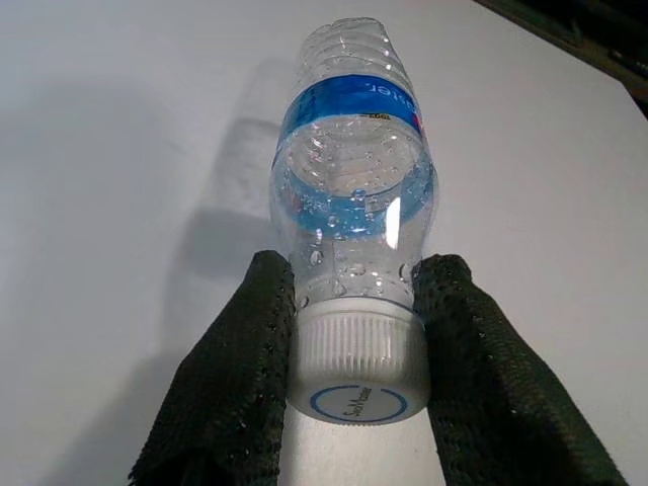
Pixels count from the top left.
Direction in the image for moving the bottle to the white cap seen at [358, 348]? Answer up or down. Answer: down
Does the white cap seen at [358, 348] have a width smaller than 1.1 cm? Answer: no
